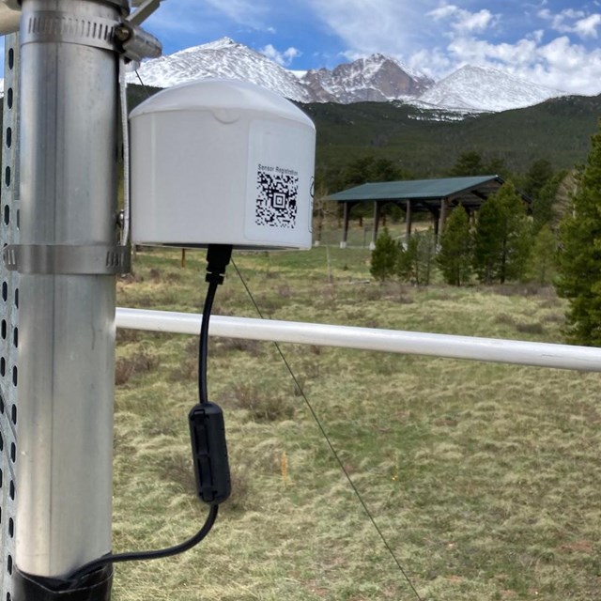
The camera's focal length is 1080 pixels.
**From the camera, how far is the white sensor enclosure located at (222, 168)? I need it in millimeters. Reply in plain English.**
Somewhere near 564 mm.

**Find the true width of the white sensor enclosure located at (222, 168). I need it in millimeters. Reply in plain English.**
Probably around 97 mm.

**How long is the black tape on pole located at (63, 587), measured along its longest visible side? I need it in millimeters. Reply in plain English.**
About 55 mm, I think.

**If you stretched a string from the white sensor enclosure located at (222, 168) straight to the black tape on pole located at (63, 587), how long would it be? I need it in millimeters. Reply in plain English.**
About 247 mm apart.

